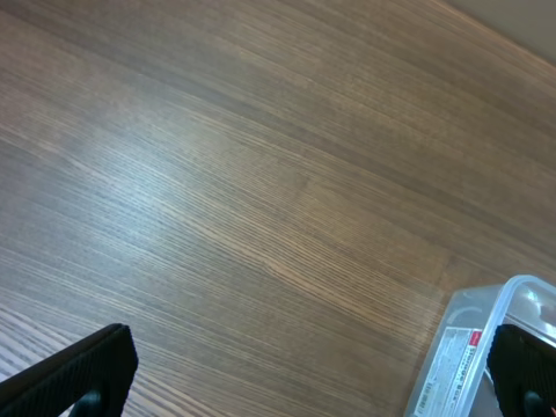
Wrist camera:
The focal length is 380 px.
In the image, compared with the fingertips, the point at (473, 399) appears lower.
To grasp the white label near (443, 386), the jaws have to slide right.
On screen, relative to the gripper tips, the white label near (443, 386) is lower.
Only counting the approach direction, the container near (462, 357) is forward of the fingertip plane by 0.140 metres.
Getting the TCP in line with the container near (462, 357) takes 0.115 metres right and 0.158 metres down.
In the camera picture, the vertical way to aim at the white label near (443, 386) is down.
